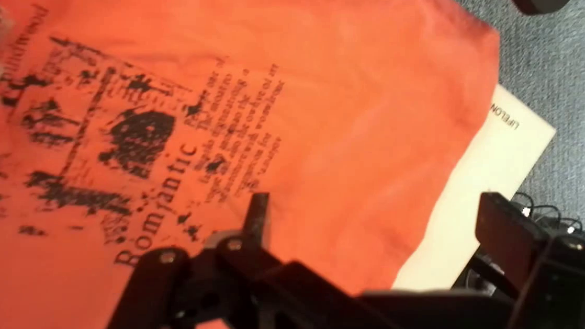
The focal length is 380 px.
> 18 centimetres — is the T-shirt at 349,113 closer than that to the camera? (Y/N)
N
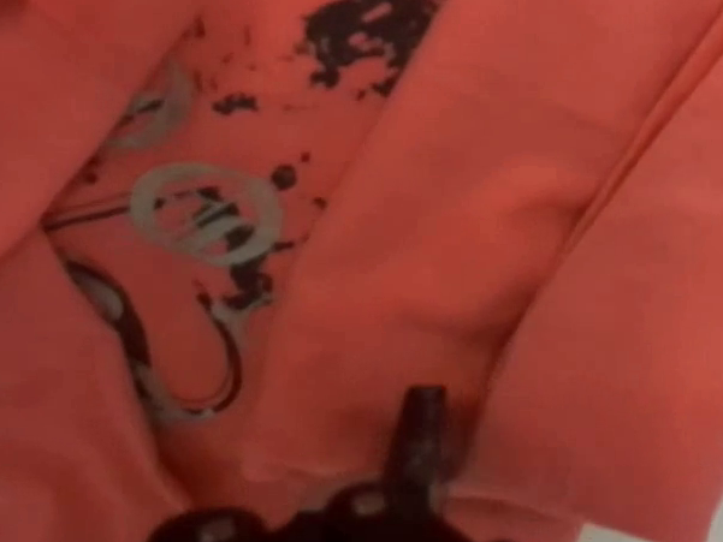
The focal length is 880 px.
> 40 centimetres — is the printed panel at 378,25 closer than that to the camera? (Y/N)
Y
